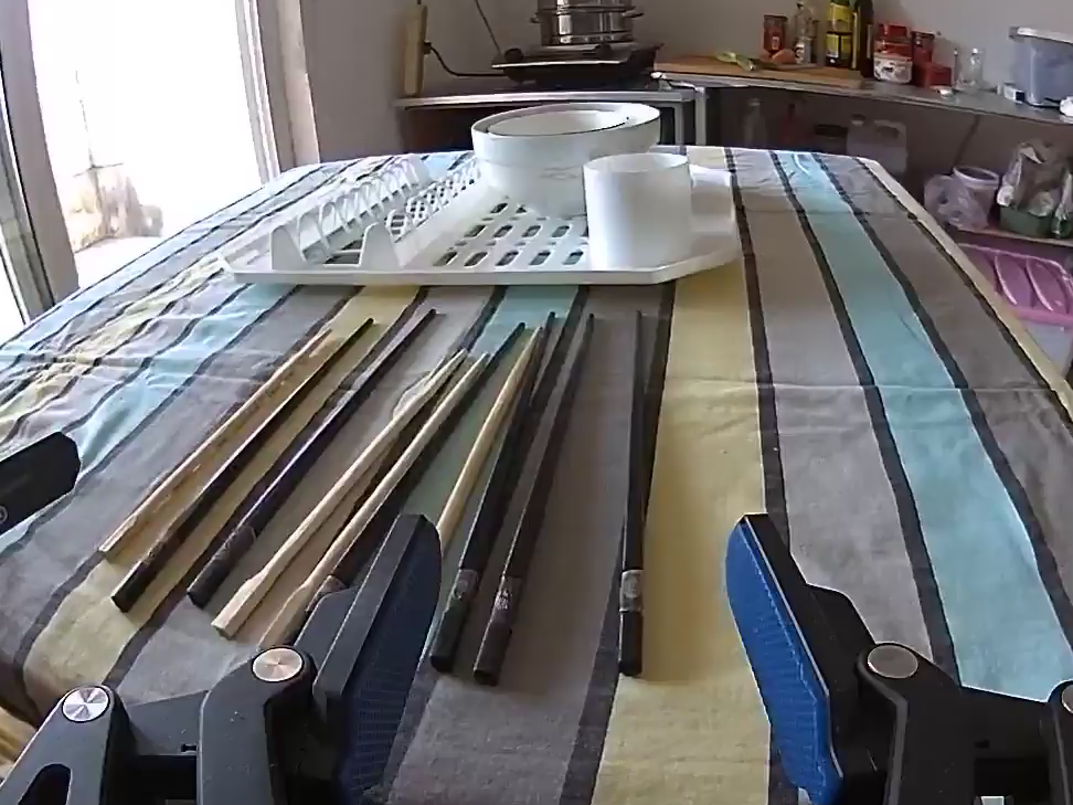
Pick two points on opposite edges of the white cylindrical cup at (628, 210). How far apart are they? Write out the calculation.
Actual size ≈ 6.6 cm
Endpoints: (586, 214), (691, 206)
Size in the image = √((691 − 586)² + (214 − 206)²) = 105 px
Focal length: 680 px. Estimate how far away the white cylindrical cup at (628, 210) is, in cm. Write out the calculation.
Distance from the camera = focal length × actual size / size in the image = 680 × 6.6 / 105 = 42.7 cm
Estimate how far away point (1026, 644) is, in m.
0.169
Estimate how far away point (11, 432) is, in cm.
29.8
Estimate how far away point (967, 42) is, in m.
1.392
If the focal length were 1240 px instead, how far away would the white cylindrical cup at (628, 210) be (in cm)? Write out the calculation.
Distance from the camera = focal length × actual size / size in the image = 1240 × 6.6 / 105 = 77.9 cm
